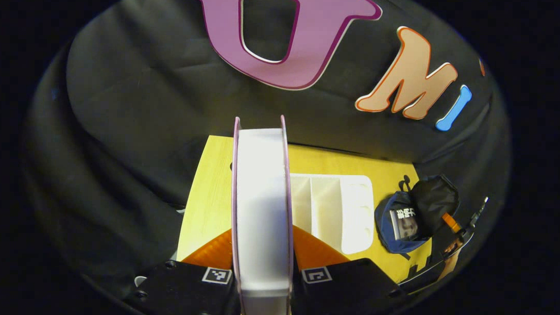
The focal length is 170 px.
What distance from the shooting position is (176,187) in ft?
1.84

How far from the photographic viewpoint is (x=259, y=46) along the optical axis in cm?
23.1

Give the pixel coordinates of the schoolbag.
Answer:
[407, 216]

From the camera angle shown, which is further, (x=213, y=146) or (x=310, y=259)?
(x=213, y=146)

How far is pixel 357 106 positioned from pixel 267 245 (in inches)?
16.10

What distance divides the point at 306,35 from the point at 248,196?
0.27 metres

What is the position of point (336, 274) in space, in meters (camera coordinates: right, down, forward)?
(0.030, 0.066, 0.060)

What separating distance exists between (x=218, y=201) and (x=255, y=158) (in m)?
0.42

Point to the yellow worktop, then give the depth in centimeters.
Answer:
[208,196], 46.8 centimeters

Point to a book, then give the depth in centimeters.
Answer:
(263, 216), 10.0 centimeters

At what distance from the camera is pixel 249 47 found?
232 millimetres

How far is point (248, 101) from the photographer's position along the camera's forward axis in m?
0.37

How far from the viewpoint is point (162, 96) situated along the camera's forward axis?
0.953ft

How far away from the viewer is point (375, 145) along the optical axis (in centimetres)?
57.2

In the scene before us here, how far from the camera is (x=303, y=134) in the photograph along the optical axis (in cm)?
51.5

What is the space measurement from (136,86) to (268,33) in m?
0.29

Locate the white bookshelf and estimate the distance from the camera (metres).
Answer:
(342, 211), 0.387 metres

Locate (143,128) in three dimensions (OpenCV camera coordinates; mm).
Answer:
(-339, -85, 303)

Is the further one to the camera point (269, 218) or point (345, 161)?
point (345, 161)

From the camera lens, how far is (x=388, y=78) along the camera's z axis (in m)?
0.27

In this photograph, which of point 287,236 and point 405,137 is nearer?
point 287,236
